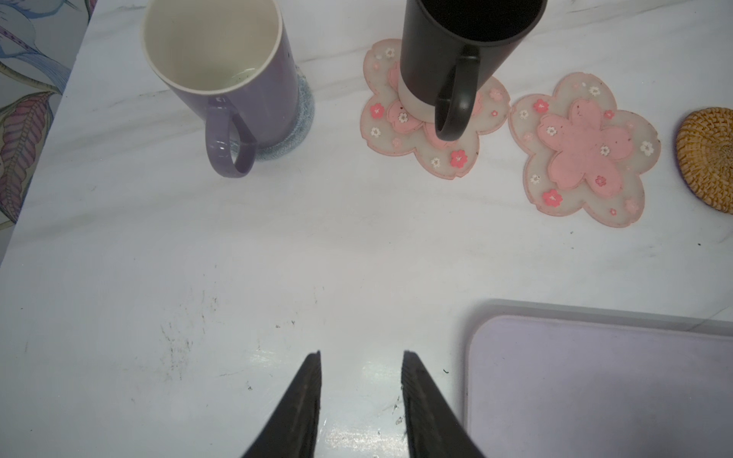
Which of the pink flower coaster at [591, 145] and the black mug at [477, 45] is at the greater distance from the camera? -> The pink flower coaster
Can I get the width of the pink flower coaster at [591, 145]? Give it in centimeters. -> 14.8 centimeters
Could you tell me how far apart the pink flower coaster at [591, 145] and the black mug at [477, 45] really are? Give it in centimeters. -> 19.5 centimeters
